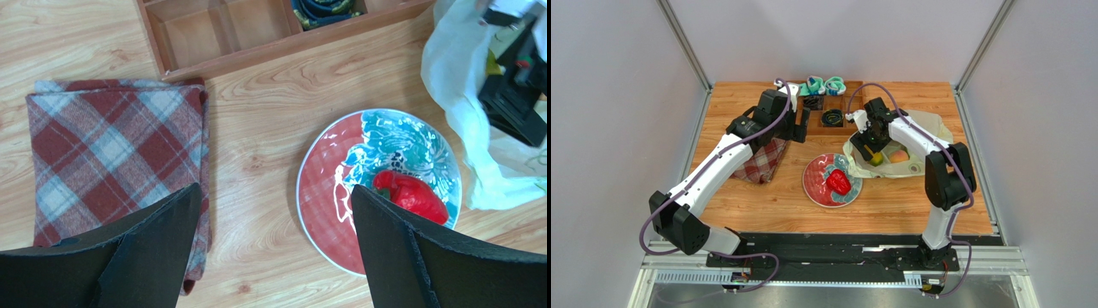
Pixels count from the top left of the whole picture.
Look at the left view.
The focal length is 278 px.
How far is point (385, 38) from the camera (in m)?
0.377
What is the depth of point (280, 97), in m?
0.371
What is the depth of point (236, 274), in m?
0.372
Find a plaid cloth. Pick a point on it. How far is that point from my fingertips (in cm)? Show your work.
Where the fingertips would meet: at (275, 190), depth ≈ 14.9 cm
Plaid cloth: at (115, 146), depth ≈ 33.5 cm
Ahead = object depth - fingertip depth = 33.5 - 14.9 = 18.6 cm
Right of the fingertips ≈ -19.7 cm
Down from the fingertips ≈ -3.0 cm
Straight-line distance = √(ahead² + right² + down²) = √(18.6² + (-19.7)² + (-3.0)²) = 27.3 cm
